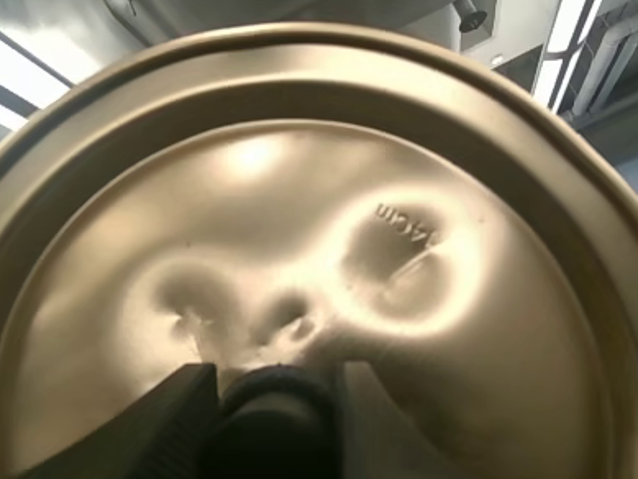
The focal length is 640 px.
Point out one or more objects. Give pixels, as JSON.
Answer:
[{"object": "gold lid", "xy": [302, 200]}]

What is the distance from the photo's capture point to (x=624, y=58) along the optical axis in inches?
153.69

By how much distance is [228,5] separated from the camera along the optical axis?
199.6 cm

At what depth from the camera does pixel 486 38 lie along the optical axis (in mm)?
3291

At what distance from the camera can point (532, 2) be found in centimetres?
309.8

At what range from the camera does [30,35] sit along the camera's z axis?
190.7cm
